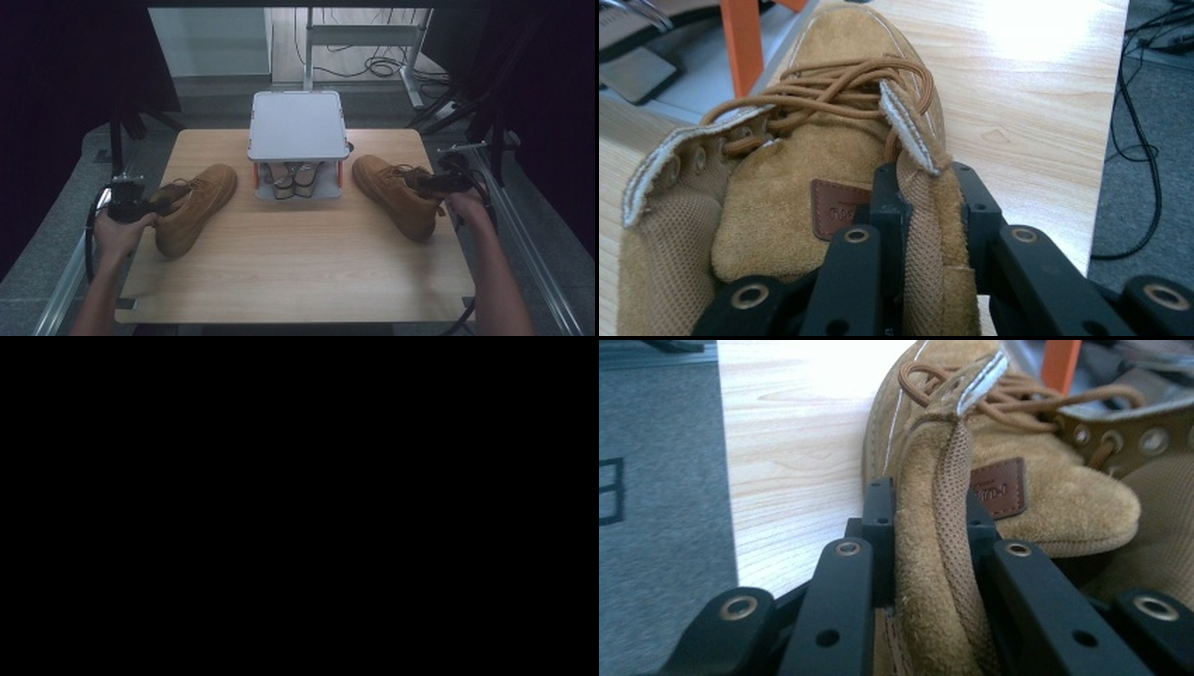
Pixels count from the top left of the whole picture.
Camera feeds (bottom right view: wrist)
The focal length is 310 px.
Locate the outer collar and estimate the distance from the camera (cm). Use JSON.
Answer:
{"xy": [936, 550], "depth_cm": 7.6}

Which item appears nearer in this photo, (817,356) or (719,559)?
(817,356)

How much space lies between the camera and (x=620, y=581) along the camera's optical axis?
0.718m

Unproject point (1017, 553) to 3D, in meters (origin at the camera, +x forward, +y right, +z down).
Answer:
(0.074, 0.030, 0.011)

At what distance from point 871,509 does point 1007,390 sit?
4.42 inches

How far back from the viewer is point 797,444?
228mm

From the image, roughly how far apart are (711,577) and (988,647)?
849 mm

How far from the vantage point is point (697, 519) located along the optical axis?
80.3cm

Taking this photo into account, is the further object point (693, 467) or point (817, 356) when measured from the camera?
point (693, 467)

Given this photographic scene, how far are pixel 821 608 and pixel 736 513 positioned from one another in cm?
17.1

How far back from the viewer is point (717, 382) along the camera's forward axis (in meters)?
0.984

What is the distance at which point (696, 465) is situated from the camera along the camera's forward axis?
863 mm

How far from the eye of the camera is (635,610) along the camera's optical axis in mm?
699

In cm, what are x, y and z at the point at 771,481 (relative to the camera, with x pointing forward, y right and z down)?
(21.3, -8.8, -1.8)

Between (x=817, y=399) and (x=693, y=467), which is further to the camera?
(x=693, y=467)

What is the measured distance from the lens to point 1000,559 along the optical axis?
0.234 ft

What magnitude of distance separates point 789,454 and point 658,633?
73.3 cm

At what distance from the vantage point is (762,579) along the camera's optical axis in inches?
7.35
